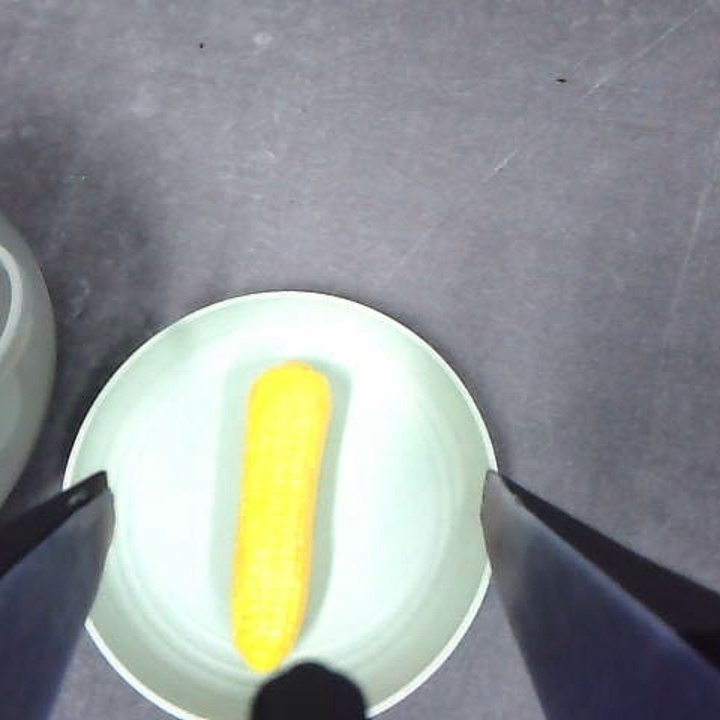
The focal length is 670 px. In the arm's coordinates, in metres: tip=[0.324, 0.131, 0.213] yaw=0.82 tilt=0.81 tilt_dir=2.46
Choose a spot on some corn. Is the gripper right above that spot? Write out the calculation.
Corn: pixel (288, 413)
Spot straight below the gripper: (325, 596)
Offset right in the image ≈ -0.015 m
Offset up in the image ≈ 0.075 m
Image right, in the arm's axes = (cos(yaw), sin(yaw)) = (cos(0.82), sin(0.82)) = (0.682, 0.731)
Image up, in the arm's axes = (-sin(yaw), cos(yaw)) = (-0.731, 0.682)
Move = offset right × image right + offset up × image up = -0.015 × (0.682, 0.731) + 0.075 × (-0.731, 0.682) = (-0.065, 0.040) m
New position = tip + move = (0.324, 0.131) + (-0.065, 0.040) = (0.259, 0.171) m
Distance to move = √((-0.065)² + 0.040²) = 0.076 m
Lined up (within 0.02 m)? 0.076 ≥ 0.02, so no
